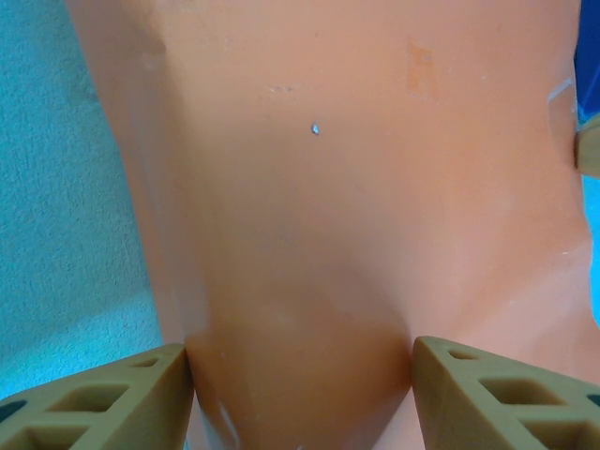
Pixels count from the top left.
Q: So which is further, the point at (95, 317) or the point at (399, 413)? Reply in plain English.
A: The point at (95, 317) is more distant.
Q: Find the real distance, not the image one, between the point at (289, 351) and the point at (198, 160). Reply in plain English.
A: My estimate is 4.1 cm.
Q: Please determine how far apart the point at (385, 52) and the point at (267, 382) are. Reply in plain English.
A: Estimated: 7.6 cm.
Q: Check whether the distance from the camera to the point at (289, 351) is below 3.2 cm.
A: No.
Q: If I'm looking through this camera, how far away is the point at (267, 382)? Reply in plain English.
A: It's about 7.1 cm away.
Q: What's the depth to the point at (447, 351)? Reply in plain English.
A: The depth is 8.2 cm.
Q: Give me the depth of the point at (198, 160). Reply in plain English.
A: About 6.4 cm from the camera.
